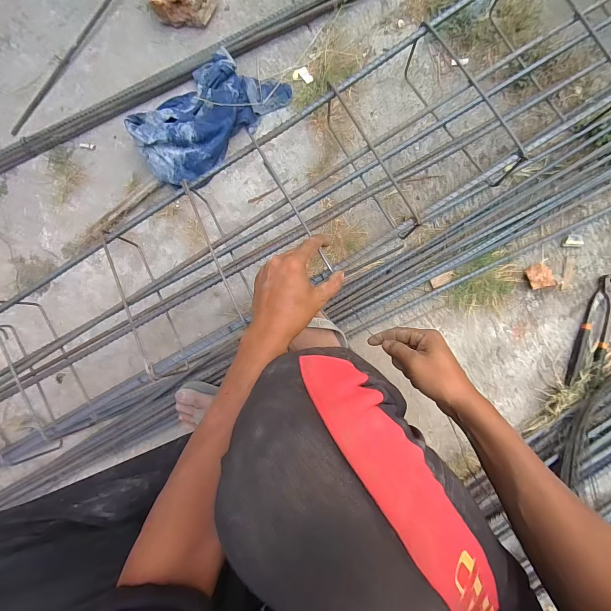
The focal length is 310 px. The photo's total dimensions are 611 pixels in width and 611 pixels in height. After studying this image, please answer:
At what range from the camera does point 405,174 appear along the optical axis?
469 millimetres

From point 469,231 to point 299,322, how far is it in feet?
1.46

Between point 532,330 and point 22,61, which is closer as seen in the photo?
point 532,330

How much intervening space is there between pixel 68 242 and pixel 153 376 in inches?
18.98

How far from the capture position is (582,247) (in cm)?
59.9

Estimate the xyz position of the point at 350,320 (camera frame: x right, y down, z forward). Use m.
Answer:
(0.091, 0.031, 0.620)

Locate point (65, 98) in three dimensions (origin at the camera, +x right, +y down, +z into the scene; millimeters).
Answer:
(-546, -470, 696)

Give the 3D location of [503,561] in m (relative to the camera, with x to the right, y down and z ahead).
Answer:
(0.199, 0.258, 0.309)

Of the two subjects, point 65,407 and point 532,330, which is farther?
point 65,407

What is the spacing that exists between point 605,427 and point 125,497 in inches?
30.75

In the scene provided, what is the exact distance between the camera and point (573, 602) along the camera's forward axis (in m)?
0.27

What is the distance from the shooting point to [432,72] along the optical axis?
0.65 metres

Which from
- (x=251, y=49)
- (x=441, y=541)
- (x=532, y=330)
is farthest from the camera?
(x=251, y=49)

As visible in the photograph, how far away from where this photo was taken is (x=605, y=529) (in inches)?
10.51

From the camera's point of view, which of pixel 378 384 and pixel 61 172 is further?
pixel 61 172

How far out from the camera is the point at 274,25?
655mm

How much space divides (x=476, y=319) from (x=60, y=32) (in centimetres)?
113.0

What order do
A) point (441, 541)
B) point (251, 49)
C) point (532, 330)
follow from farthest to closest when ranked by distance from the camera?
point (251, 49)
point (532, 330)
point (441, 541)

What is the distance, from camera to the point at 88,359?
688 mm

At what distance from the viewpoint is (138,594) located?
0.23m

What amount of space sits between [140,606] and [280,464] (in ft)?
0.66

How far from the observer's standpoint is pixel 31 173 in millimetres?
701

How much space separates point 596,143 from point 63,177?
1.12 metres
